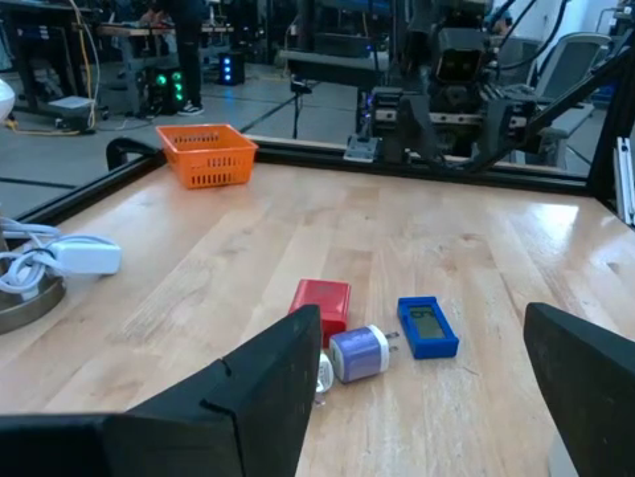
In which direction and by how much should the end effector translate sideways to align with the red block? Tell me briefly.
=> 2.5 in to the left, roughly.
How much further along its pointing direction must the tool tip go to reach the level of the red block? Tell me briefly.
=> Around 8.9 in forward.
